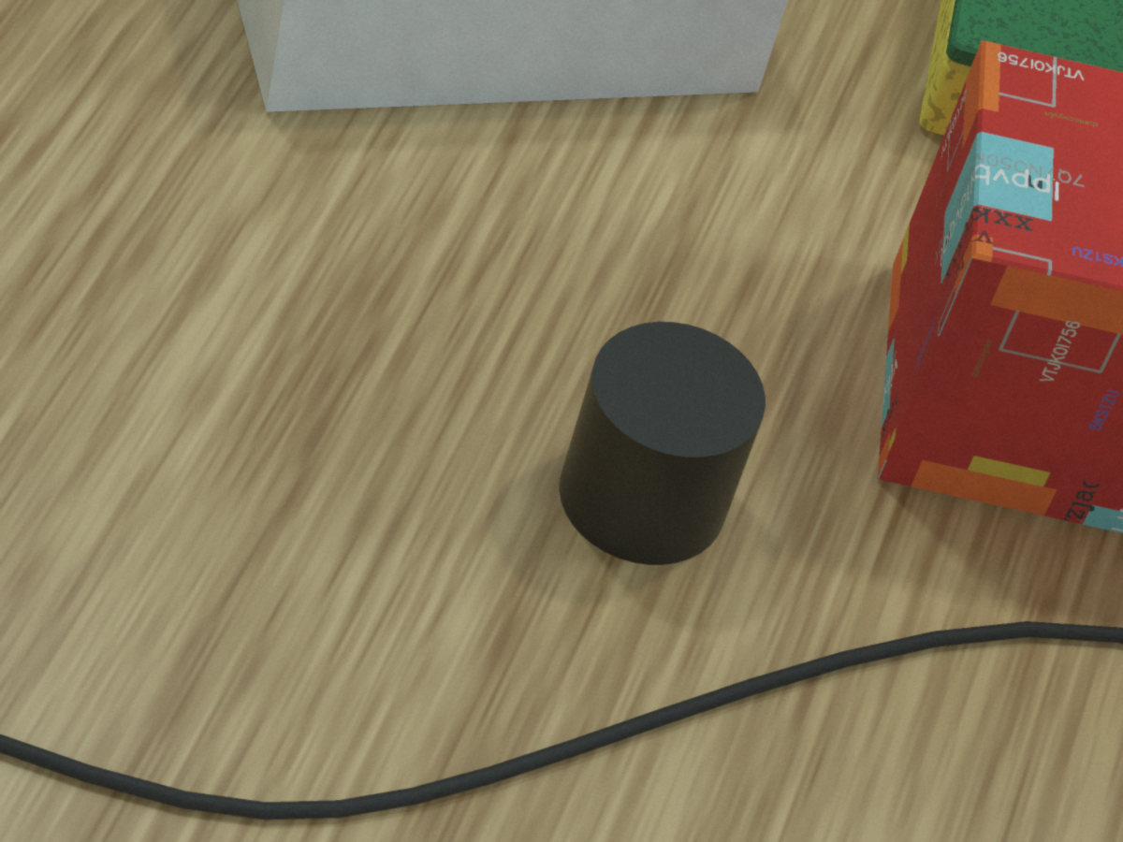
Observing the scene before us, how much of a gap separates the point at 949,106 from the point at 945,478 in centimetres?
11.5

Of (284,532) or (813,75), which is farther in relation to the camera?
(813,75)

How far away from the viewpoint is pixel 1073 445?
661 mm

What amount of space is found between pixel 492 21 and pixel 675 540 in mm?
140

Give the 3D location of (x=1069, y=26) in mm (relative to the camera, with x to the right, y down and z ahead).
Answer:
(123, -96, 743)

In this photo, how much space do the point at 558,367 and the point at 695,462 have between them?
0.219 feet

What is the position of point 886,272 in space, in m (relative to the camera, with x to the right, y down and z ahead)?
(0.077, -0.035, 0.720)

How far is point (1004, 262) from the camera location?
24.52 inches

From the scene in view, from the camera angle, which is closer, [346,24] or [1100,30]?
[346,24]

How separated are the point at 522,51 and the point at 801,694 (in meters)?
0.177

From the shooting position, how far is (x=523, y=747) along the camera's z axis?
61.4cm

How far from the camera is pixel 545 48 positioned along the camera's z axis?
0.721 meters

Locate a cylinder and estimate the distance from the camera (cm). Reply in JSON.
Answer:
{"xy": [661, 442], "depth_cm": 62.4}

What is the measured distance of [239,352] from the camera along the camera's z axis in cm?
66.7

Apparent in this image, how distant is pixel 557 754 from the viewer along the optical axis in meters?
0.610

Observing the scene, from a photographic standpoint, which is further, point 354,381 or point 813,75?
point 813,75

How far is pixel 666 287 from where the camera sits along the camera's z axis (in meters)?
0.704

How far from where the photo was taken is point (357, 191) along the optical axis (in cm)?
70.5
